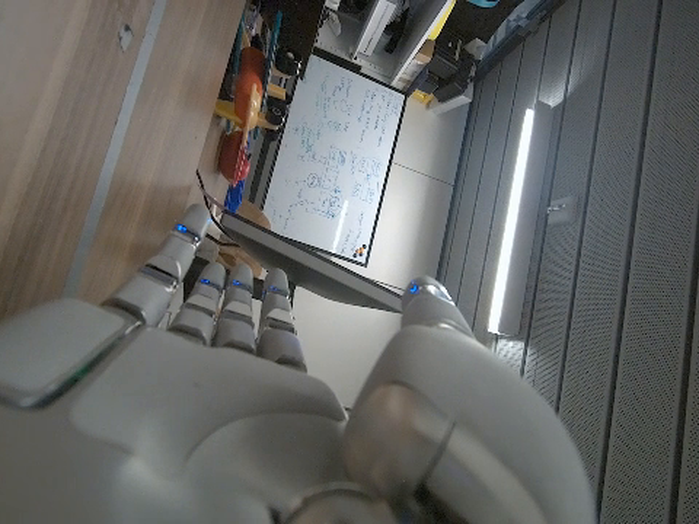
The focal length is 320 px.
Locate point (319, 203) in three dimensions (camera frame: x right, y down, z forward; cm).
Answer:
(-20.5, -35.0, 207.8)

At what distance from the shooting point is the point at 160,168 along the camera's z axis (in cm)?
32.8

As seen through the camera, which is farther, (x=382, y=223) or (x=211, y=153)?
(x=382, y=223)

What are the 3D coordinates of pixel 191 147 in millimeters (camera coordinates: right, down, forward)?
(-224, -149, 430)

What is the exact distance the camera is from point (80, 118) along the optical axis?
0.175 metres

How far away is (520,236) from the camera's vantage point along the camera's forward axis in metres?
1.904

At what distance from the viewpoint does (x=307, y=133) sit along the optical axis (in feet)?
6.693

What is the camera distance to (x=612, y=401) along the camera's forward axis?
1.398 metres

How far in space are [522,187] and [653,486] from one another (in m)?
1.283

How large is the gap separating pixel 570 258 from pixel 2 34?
1994 millimetres

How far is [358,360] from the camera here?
2.395 metres

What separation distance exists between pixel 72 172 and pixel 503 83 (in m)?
2.919

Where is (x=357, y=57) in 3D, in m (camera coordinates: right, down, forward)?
(0.036, -1.270, 2.232)

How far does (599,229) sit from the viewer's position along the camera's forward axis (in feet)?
5.373

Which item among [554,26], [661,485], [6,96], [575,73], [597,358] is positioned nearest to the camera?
[6,96]

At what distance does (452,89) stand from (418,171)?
0.534 meters

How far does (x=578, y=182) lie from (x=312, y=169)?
1396 mm

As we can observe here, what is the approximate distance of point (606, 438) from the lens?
1.375 m

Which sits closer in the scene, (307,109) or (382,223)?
(307,109)

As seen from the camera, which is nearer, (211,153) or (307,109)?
(211,153)

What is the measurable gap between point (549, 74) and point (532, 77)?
0.480 feet

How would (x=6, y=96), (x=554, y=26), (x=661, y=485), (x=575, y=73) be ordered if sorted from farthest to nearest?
1. (x=554, y=26)
2. (x=575, y=73)
3. (x=661, y=485)
4. (x=6, y=96)

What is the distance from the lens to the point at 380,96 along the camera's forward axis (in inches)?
87.12
